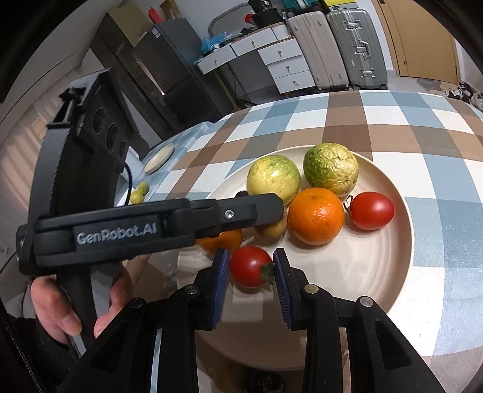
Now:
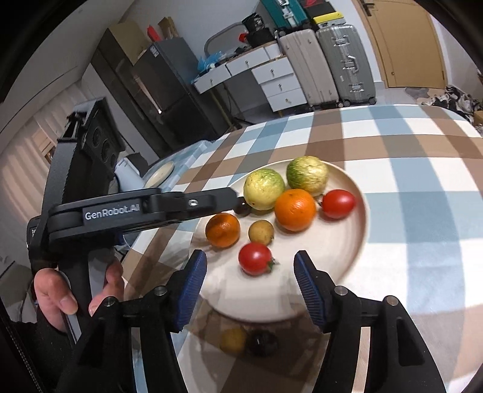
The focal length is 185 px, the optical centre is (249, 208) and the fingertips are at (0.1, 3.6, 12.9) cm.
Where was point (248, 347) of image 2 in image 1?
[246, 388]
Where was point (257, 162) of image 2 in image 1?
[264, 147]
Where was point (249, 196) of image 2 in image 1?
[254, 188]
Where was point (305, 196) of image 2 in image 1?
[332, 200]
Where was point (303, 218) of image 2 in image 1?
[328, 230]
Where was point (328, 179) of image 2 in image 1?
[358, 175]
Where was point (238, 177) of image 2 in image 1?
[241, 163]
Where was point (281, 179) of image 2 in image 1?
[295, 168]
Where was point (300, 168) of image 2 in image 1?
[324, 160]
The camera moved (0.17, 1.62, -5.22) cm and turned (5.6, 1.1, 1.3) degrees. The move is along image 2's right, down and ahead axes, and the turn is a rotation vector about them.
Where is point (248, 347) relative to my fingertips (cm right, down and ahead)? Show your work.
In image 1: (246, 388)
Lens distortion: too large to triangulate
Depth ≈ 11.9 cm
Right of the camera ≈ -0.1 cm
Down from the camera ≈ 11.2 cm
From the fingertips = (right, down, depth) − fingertips = (-0.1, 11.2, 11.9) − (0.1, 3.6, 12.9) = (-0.2, 7.6, -1.0) cm
Is that point where the fingertips would close? no
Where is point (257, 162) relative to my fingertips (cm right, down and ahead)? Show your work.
In image 1: (264, 147)
Lens distortion: small
Without the rotation = (264, 147) rotated by (-5.6, -1.1, -1.3) degrees = (259, 166)
Parallax in y = 166 − 162 = 4 px, too small to triangulate
Depth ≈ 34.2 cm
Right of the camera ≈ 1.5 cm
Down from the camera ≈ -8.7 cm
From the fingertips = (right, down, depth) − fingertips = (1.5, -8.7, 34.2) − (0.1, 3.6, 12.9) = (1.4, -12.3, 21.3) cm
Is that point where the fingertips would close? no
